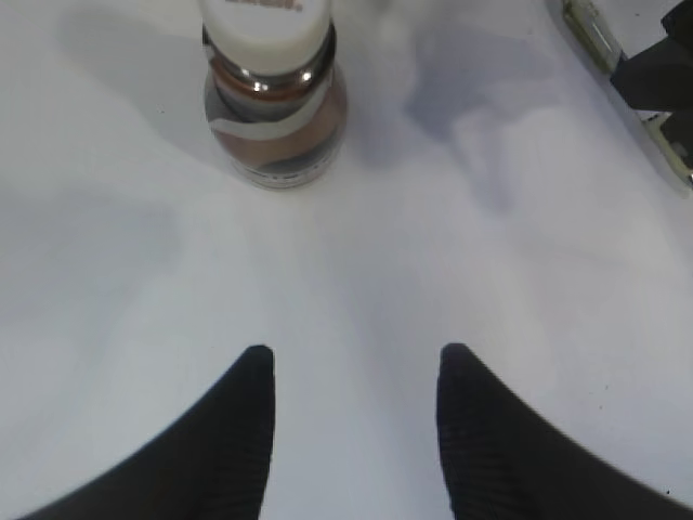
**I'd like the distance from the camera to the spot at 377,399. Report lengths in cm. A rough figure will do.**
approximately 29 cm

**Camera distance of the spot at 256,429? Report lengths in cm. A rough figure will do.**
approximately 10 cm

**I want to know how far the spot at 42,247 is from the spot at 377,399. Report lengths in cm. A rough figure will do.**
approximately 19 cm

